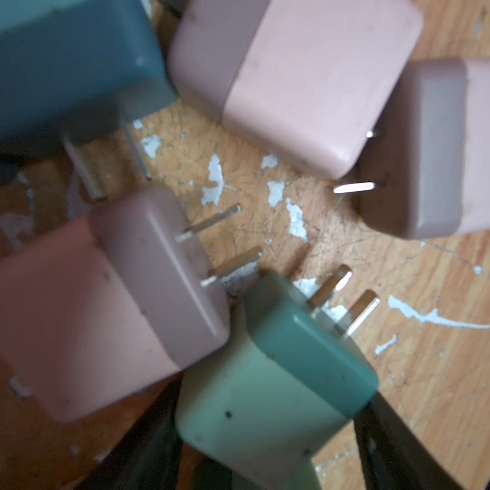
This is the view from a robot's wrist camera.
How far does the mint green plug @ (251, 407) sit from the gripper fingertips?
around 2.6 centimeters

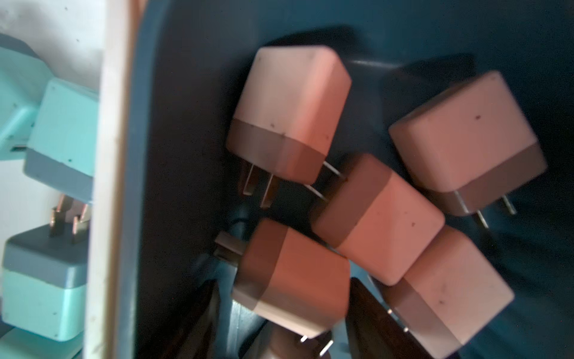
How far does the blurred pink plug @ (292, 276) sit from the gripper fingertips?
around 2.6 centimeters

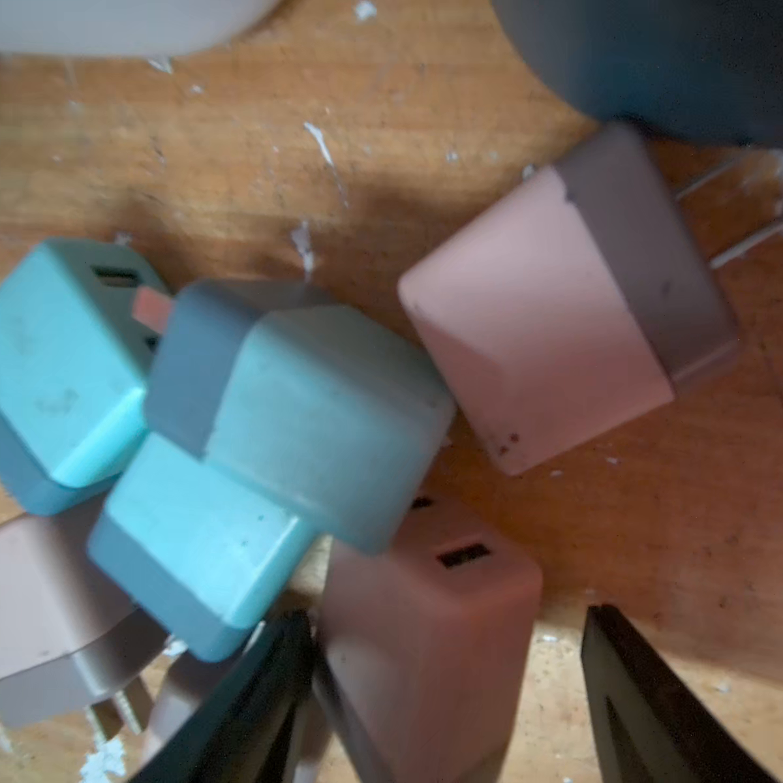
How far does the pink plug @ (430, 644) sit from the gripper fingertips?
around 2.6 centimeters

